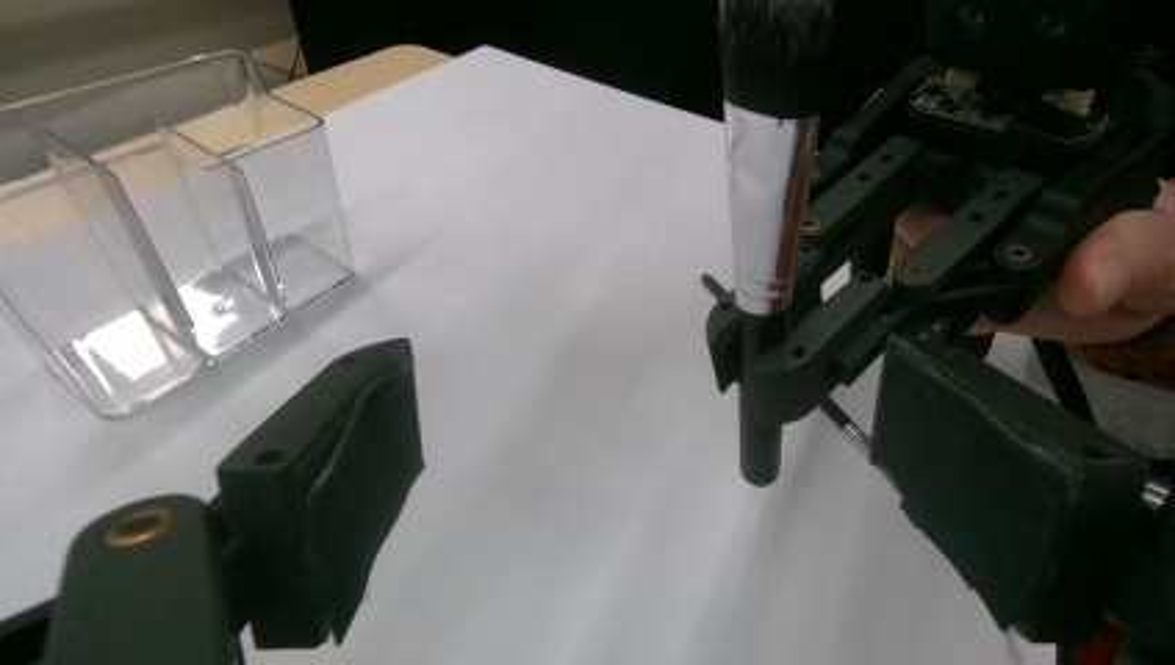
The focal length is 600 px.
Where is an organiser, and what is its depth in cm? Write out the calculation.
Position in the image: (173, 231)
Edges: (129, 78), (203, 371)
Apparent span = sqrt((203 - 129)^2 + (371 - 78)^2) = 302 px
True span ≈ 12.3 cm
Distance from the camera = focal length * true span / apparent span = 600 * 12.3 / 302 = 24.4 cm
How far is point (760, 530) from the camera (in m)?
0.24
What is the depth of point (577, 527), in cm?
22.9
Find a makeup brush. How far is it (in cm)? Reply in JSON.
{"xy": [766, 175], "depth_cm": 11.0}
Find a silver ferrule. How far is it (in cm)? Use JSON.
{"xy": [760, 256], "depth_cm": 12.2}
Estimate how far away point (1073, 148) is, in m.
0.15
